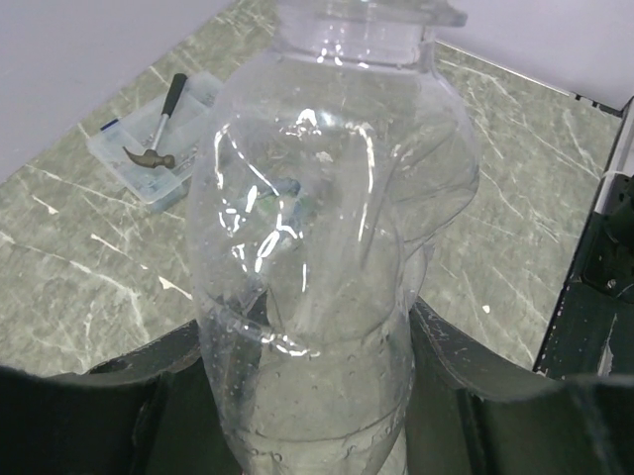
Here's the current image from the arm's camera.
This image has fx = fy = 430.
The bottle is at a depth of 2.8 in.
